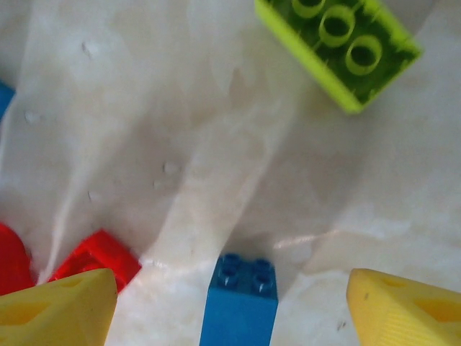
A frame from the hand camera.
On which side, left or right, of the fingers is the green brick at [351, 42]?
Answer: Right
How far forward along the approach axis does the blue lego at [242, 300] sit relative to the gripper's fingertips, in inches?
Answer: 0.8in
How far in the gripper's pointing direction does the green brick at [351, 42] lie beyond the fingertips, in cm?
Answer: 5.9cm
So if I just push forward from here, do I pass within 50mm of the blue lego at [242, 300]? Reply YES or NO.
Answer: YES
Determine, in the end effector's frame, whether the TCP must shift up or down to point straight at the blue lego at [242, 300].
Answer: Down
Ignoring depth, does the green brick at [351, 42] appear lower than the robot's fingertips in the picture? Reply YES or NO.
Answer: NO
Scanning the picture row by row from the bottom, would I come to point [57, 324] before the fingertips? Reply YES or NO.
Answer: YES
